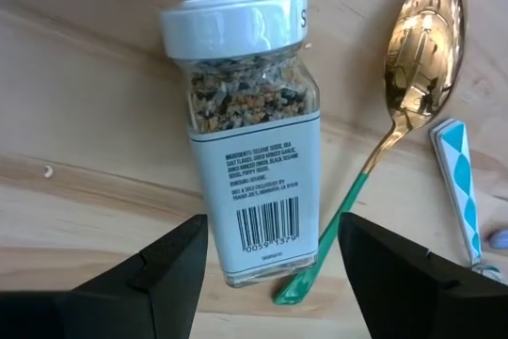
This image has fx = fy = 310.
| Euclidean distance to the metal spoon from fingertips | 9.3cm |
